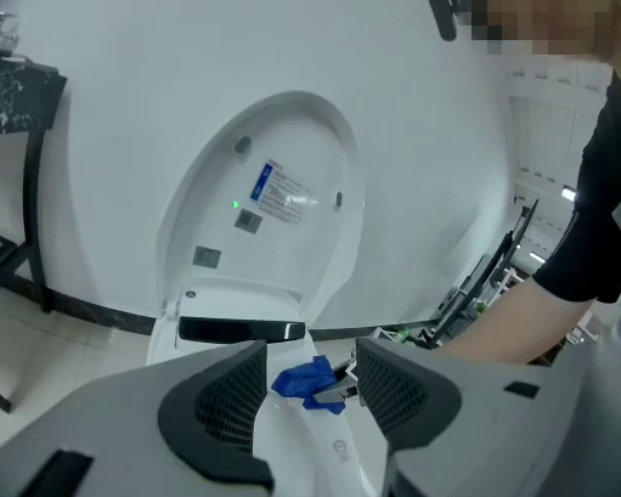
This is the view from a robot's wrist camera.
The distance of the surface at (395, 395) from the surface at (272, 345) is about 389mm.
From where the picture was taken, the surface at (362, 280) is about 1008mm away.
Checking the surface at (351, 174) against the surface at (419, 112), the one with less depth is the surface at (351, 174).
The surface at (229, 338) lies at a distance from the surface at (261, 390) of about 305mm.
From where the picture was taken, the surface at (229, 338) is about 352mm away.
From the viewpoint of this photo, the surface at (272, 345) is 400mm away.
The z-distance from the camera to the surface at (261, 390) is 100mm.
The real-world distance between the surface at (351, 174) and the surface at (362, 280) is approximately 696mm.
